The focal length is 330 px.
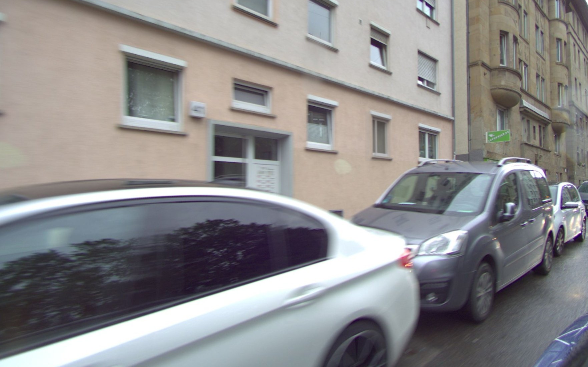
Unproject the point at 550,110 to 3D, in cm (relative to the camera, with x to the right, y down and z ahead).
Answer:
(1862, -513, 2355)

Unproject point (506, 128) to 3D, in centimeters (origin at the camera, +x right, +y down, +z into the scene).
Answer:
(1176, -296, 1804)

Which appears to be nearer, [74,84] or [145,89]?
[74,84]

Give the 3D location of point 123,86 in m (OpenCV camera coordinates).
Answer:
(-3.18, -1.74, 6.19)

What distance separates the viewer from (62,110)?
5.13 m

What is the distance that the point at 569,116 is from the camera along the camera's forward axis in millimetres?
24407

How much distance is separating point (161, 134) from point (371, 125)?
6.35 m

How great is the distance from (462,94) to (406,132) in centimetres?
715

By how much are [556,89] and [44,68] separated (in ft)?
100

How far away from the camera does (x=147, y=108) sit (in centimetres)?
622

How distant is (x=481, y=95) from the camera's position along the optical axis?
15633 mm

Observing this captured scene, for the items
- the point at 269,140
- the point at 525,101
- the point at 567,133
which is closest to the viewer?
the point at 269,140

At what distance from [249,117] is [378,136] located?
4.87 metres

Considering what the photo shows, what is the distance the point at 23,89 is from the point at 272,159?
4.69 metres

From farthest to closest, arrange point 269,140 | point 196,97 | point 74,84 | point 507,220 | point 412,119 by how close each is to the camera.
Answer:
point 412,119
point 269,140
point 196,97
point 74,84
point 507,220

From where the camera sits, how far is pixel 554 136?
23.7 m

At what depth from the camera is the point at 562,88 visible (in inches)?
959

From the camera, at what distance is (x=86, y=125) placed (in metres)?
5.31

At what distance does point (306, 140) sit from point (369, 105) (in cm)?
287

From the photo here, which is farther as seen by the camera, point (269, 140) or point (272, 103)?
point (269, 140)

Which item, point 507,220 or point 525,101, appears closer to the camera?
point 507,220

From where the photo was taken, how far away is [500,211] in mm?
3922

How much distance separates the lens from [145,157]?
588 cm
